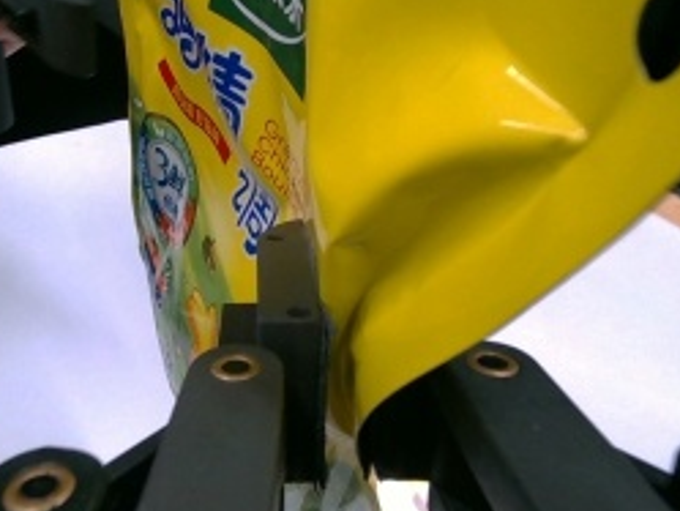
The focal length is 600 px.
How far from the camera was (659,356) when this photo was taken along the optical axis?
38.2 centimetres

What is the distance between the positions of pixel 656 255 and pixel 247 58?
44.0 cm

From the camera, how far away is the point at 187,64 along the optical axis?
0.411 ft

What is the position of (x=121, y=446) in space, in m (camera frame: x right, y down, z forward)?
(-0.114, 0.100, 0.304)

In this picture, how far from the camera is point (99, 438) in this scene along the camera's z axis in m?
0.306

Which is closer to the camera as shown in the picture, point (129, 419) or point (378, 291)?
point (378, 291)

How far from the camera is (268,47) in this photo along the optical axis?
3.55 inches

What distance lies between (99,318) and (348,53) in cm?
35.3

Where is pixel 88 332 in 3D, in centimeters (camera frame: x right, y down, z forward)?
(-15.9, 4.9, 36.4)

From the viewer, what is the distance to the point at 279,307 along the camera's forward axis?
0.257ft

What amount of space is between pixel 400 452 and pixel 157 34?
4.31 inches

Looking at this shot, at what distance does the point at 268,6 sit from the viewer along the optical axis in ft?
0.286

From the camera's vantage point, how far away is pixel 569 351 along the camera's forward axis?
38.0cm

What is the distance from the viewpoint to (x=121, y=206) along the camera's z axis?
0.468m

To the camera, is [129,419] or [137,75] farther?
[129,419]

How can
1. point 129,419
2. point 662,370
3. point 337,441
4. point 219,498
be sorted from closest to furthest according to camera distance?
point 219,498 → point 337,441 → point 129,419 → point 662,370

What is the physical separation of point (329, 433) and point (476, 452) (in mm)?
27

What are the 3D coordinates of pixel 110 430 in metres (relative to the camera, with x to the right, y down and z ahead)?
(-0.123, 0.094, 0.311)

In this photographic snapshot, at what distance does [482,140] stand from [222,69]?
67 millimetres

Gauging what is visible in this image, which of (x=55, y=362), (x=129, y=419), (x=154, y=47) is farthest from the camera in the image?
(x=55, y=362)

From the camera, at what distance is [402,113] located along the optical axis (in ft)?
0.201

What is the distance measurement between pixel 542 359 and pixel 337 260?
0.330 metres

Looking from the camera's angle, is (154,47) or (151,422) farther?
(151,422)
